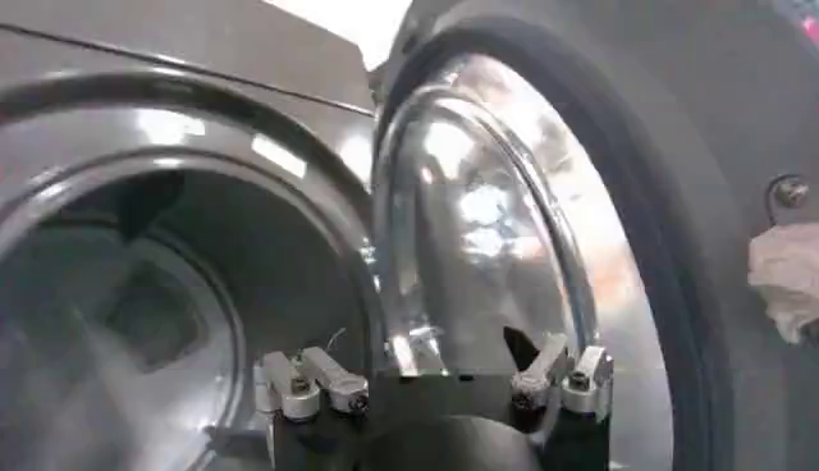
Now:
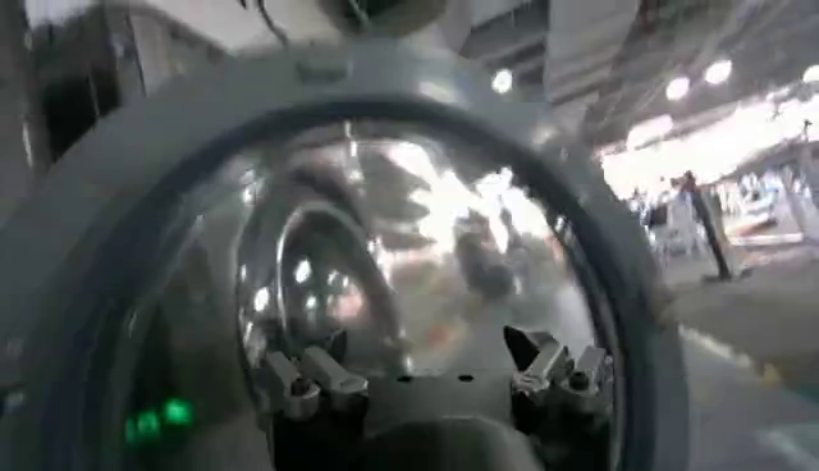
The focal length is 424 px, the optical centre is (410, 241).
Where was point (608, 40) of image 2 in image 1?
out of view
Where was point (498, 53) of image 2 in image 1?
out of view
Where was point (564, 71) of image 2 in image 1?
out of view
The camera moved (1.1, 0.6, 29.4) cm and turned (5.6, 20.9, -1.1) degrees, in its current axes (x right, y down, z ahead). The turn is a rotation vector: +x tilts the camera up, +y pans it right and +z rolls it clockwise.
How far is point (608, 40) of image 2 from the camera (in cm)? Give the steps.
In image 1: out of view, so can't triangulate
Depth by eye ≈ 581.3 cm
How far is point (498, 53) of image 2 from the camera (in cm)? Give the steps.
In image 1: out of view, so can't triangulate
Depth by eye ≈ 619.8 cm
